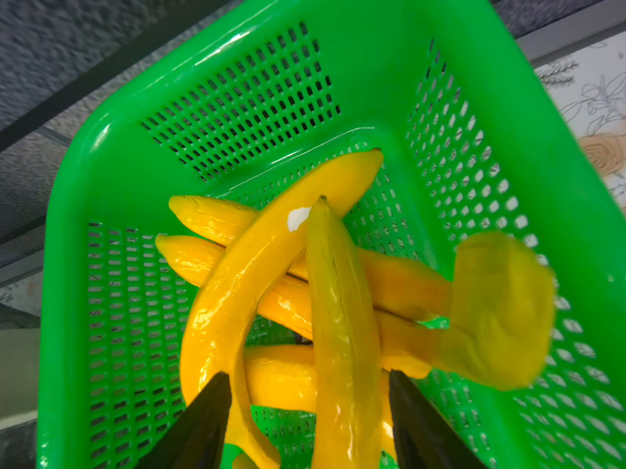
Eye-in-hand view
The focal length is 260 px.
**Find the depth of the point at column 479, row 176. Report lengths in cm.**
Around 12.9 centimetres

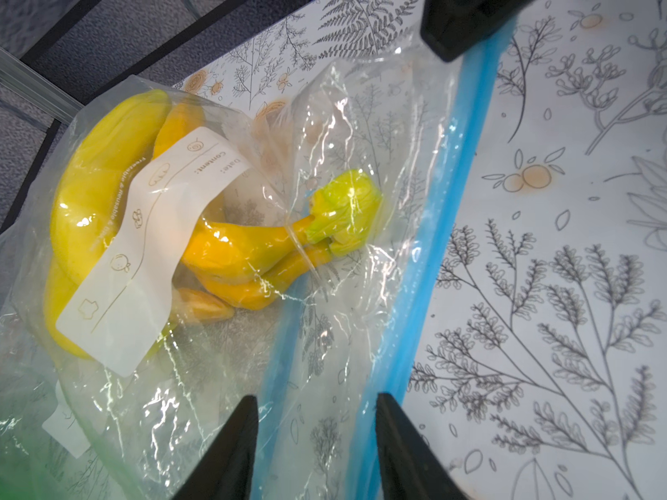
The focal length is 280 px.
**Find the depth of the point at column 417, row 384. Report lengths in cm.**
Around 13.8 centimetres

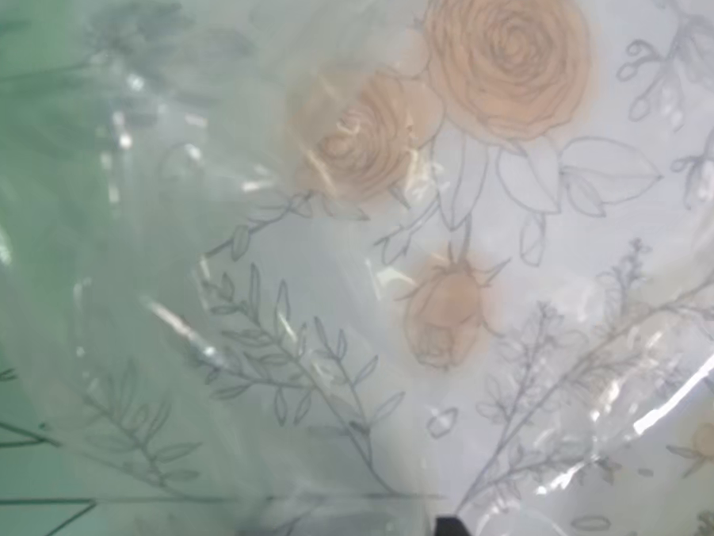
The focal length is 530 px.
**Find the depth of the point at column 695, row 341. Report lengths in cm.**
Around 12.2 centimetres

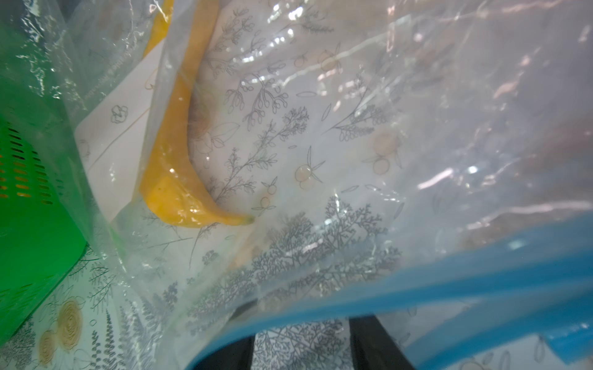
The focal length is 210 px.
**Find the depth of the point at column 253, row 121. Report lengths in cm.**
Around 14.4 centimetres

